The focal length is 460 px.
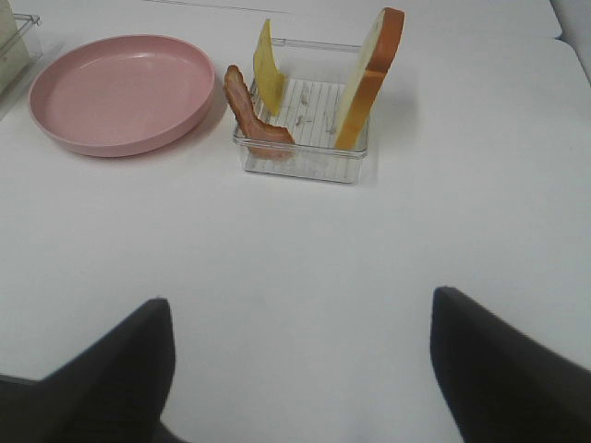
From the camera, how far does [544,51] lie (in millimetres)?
640

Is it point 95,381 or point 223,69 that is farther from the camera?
point 223,69

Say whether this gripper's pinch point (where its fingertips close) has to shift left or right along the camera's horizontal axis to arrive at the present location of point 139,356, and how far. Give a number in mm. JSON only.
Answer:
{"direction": "left", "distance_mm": 32}

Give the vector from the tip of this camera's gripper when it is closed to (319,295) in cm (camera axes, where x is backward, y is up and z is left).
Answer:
(-27.3, -4.6, -2.0)

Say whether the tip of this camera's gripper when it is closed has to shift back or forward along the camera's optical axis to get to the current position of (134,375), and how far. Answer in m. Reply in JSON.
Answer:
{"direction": "back", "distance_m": 0.027}

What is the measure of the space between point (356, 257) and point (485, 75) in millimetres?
342

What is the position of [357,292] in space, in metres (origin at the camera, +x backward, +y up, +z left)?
(-0.395, -0.075, -0.053)

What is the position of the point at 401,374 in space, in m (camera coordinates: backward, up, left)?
(-0.352, -0.129, -0.080)

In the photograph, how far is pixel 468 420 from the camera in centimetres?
10.1

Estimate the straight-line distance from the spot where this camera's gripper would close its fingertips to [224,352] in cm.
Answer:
26.0

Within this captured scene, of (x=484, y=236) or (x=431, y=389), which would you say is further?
(x=484, y=236)

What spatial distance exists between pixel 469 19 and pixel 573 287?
0.451m

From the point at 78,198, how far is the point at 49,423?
17.00 inches

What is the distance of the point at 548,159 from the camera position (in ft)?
1.656

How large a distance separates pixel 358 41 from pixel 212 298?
435 mm

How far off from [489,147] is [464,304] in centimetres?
45.4

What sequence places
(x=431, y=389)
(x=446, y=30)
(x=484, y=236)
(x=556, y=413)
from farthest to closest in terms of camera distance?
(x=446, y=30) → (x=484, y=236) → (x=431, y=389) → (x=556, y=413)

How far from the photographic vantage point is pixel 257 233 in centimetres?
43.5

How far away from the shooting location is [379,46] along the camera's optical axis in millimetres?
415

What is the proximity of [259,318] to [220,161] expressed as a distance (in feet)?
0.617

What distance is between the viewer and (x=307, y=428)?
32.6 centimetres

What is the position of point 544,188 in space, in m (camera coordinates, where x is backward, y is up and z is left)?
(-0.477, 0.016, -0.255)

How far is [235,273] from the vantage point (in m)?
0.406

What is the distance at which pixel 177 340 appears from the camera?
0.367 m

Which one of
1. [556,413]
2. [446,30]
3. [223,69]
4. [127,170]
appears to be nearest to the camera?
[556,413]

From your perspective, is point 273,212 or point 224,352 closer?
point 224,352

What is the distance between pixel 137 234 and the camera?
43.2 cm
